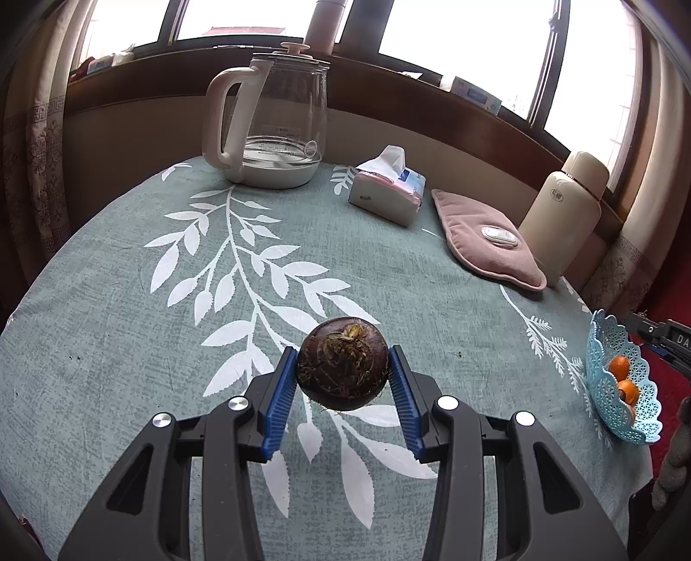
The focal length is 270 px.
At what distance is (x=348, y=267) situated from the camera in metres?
0.242

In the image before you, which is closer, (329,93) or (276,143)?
(276,143)

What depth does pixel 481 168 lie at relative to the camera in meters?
0.513

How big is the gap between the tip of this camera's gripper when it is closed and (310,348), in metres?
0.025

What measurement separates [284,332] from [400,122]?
1.606 ft

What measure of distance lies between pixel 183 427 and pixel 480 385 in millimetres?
200

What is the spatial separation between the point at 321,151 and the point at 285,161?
2.76 inches

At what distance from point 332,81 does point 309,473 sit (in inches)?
22.81

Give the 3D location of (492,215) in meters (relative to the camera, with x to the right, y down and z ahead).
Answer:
(0.242, -0.113, 0.373)

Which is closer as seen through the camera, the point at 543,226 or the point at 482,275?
the point at 482,275

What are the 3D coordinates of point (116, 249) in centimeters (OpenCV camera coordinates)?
(-19.8, -3.1, 16.9)

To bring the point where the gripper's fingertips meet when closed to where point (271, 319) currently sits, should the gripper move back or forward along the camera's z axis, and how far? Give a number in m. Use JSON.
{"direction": "forward", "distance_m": 0.048}

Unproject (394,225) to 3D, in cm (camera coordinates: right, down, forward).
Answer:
(6.7, -7.8, 33.6)

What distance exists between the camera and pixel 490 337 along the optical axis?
22.6cm

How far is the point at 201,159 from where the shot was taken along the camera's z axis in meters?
0.352

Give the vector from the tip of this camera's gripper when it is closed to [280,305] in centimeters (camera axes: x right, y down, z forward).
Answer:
(-4.5, -2.0, 6.0)

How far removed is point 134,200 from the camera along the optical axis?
0.712ft

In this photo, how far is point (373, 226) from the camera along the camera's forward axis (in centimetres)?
30.8

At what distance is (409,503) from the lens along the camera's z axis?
10.6 centimetres

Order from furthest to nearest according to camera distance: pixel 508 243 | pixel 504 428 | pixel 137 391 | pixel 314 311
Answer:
pixel 508 243 → pixel 314 311 → pixel 137 391 → pixel 504 428

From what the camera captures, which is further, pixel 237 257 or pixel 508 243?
pixel 508 243

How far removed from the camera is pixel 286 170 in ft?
1.073

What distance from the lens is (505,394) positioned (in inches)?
6.98

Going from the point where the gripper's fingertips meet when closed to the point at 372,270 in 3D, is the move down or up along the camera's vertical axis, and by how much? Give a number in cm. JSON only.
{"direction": "up", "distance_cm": 4.9}

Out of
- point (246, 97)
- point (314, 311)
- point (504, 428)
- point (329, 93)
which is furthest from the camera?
point (329, 93)

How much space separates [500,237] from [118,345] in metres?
0.435

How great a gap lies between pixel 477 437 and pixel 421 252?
0.249m
